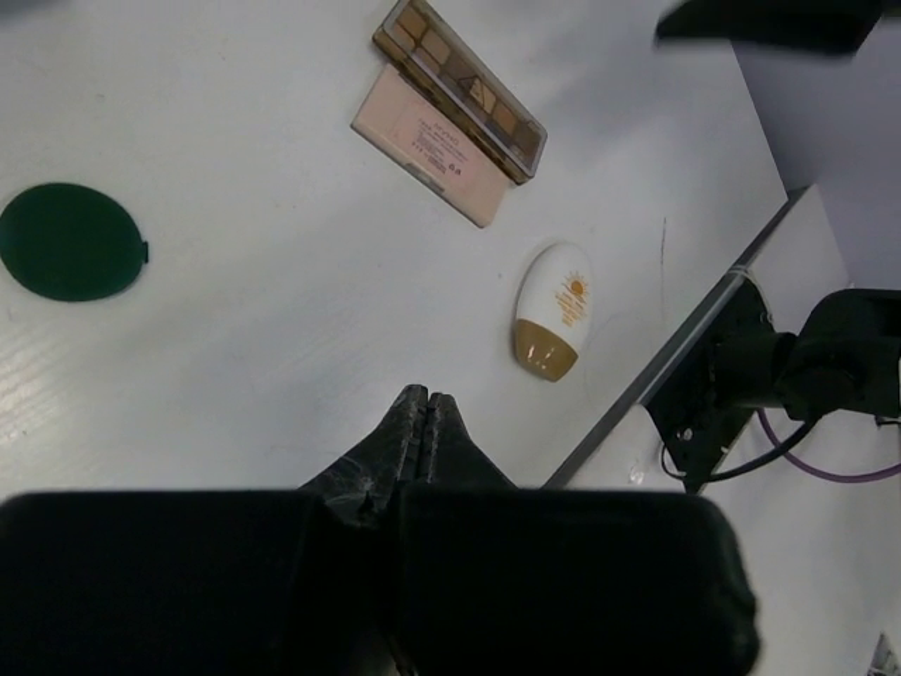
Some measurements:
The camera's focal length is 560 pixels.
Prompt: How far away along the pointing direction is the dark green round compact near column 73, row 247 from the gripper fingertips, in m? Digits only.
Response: 0.098

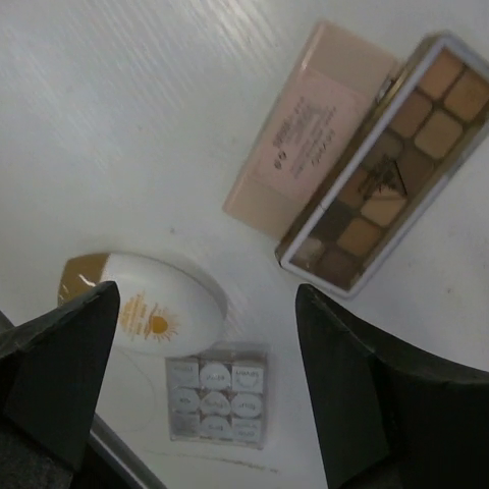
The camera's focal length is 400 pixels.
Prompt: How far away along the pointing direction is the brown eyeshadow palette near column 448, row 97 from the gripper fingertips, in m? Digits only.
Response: 0.086

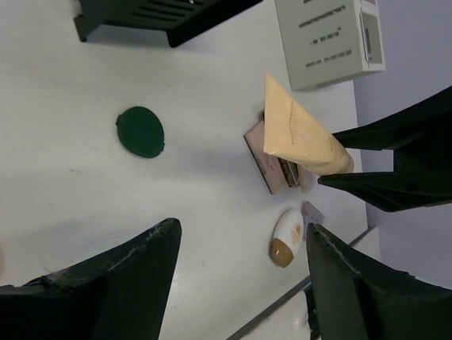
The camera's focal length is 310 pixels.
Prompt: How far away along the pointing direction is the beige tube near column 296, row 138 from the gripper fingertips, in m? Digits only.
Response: 0.078

